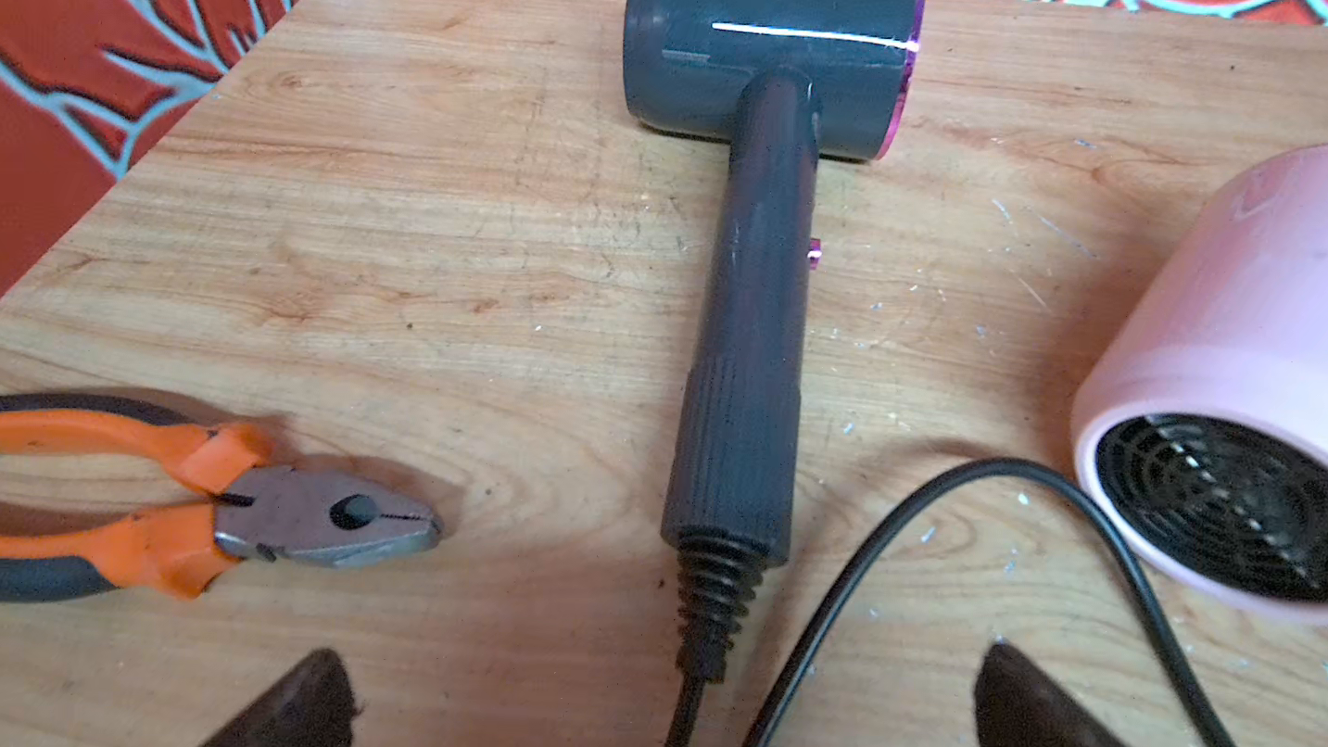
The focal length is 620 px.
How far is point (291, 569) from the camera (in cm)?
17.3
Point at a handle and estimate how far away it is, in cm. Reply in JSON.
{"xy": [730, 495], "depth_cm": 15.4}
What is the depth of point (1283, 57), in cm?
32.9
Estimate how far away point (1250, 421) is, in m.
0.13
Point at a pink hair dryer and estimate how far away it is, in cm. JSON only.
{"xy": [1305, 406], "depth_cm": 12.8}
